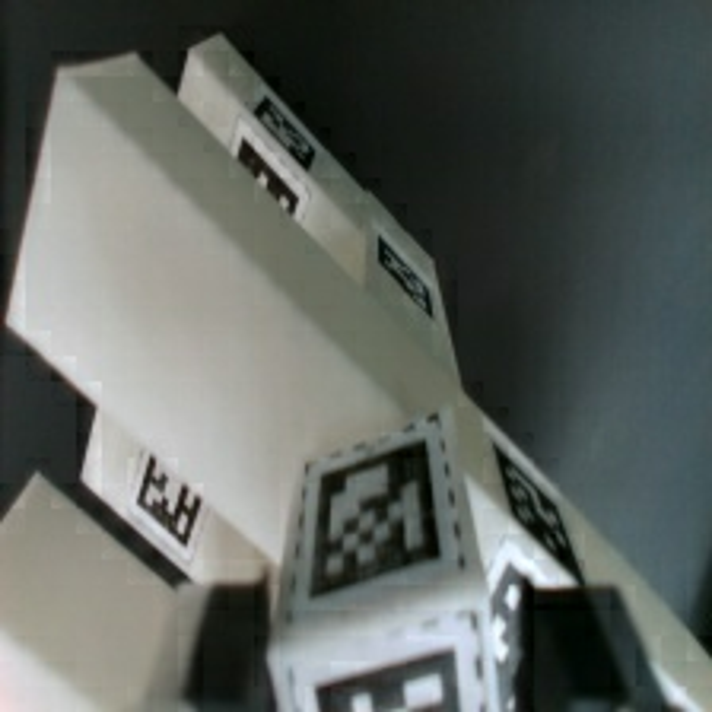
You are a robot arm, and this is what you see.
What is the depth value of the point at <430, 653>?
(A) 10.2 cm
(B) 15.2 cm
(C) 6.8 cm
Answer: C
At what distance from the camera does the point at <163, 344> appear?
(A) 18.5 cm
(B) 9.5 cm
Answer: B
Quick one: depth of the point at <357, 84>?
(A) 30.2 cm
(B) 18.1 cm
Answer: B
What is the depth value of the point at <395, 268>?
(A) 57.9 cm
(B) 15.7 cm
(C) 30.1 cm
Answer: B
